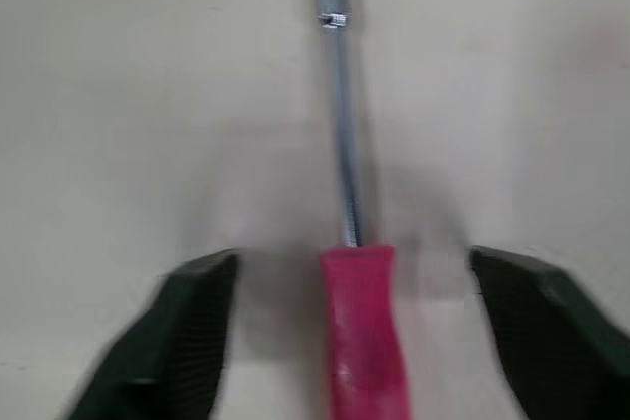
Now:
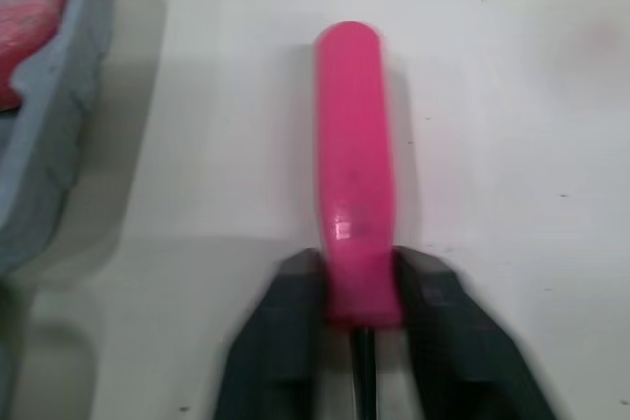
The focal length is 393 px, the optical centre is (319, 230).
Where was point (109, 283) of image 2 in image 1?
out of view
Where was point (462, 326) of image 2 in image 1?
on the gripper
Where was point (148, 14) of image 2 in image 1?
out of view
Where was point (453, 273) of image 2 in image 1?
on the gripper
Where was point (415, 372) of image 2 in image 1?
on the gripper
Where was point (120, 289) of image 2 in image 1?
out of view
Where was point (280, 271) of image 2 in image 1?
on the gripper
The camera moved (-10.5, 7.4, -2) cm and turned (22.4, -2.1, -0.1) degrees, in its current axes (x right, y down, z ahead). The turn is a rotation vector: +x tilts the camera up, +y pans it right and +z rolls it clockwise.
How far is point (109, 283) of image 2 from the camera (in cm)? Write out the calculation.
Same point in image 1: out of view, so can't triangulate
Estimated depth ≈ 10.4 cm
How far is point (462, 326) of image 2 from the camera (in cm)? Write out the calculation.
Same point in image 1: it moves with the camera, so can't triangulate
Estimated depth ≈ 6.8 cm
